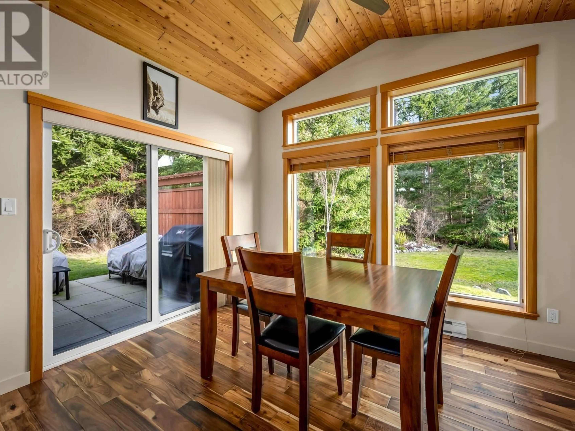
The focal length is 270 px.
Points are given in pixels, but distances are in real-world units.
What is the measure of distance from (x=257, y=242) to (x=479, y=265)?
2210 mm

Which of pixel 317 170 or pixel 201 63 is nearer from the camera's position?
pixel 201 63

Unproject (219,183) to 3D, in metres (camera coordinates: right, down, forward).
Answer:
(-0.86, -0.42, 3.48)

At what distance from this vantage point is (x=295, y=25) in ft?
8.69

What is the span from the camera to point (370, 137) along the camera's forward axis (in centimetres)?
307

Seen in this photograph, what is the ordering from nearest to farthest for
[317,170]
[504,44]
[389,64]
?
[504,44] → [389,64] → [317,170]

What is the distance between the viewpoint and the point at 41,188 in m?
2.07

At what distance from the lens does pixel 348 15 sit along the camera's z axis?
2579 mm

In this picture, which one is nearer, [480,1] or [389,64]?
[480,1]

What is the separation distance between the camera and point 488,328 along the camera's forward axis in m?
2.43

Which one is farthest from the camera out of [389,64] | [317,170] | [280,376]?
[317,170]

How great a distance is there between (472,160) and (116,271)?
145 inches

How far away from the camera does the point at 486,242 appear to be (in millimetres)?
2559

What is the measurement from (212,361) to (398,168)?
262cm

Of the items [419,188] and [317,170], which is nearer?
[419,188]

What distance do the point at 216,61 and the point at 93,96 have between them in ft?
4.03

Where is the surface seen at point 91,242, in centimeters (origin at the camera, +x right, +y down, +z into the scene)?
(-176, 25, 248)

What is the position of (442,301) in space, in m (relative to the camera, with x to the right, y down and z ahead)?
(0.77, 0.43, 1.30)

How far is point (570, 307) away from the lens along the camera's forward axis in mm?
2124

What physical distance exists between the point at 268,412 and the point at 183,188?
241 cm

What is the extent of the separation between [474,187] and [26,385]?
4.03 m

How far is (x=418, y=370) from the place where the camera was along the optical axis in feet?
3.76

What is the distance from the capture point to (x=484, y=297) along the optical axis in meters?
2.56
